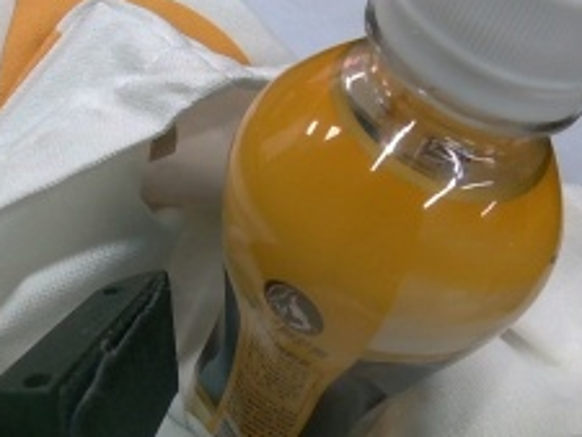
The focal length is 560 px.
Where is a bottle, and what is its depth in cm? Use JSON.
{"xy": [391, 195], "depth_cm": 7.6}
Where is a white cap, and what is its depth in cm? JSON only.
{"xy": [503, 27], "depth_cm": 6.0}
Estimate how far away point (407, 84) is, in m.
0.07
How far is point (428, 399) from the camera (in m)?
0.17
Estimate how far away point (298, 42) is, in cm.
32.2
